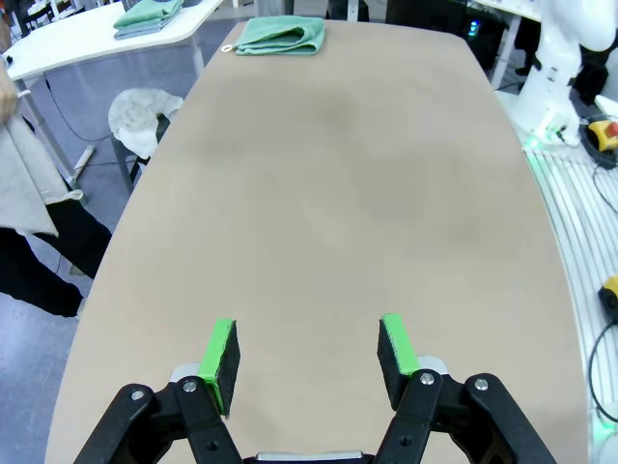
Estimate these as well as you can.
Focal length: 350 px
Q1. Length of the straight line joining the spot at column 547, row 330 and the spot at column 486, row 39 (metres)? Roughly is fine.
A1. 2.47 metres.

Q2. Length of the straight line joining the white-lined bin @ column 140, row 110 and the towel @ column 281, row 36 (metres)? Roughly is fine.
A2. 0.84 metres.

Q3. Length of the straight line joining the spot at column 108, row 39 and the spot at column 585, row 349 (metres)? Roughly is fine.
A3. 1.42 metres.

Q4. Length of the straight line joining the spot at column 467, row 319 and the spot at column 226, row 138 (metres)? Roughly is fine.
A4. 0.42 metres.

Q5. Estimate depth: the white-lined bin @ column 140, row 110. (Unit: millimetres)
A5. 1245 millimetres.

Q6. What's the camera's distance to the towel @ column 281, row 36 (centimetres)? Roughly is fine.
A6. 68 centimetres.

